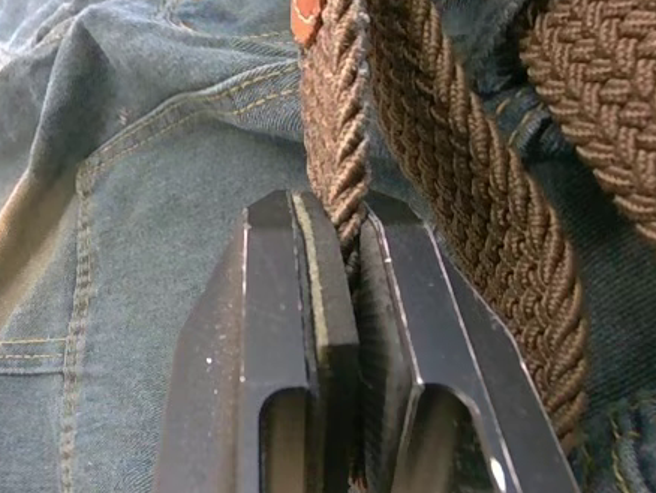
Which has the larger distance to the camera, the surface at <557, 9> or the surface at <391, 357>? the surface at <557, 9>
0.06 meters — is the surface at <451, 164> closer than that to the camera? no
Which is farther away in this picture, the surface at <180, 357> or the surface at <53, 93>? the surface at <53, 93>
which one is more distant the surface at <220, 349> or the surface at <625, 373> the surface at <625, 373>
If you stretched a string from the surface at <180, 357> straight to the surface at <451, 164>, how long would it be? roughly 0.060 meters
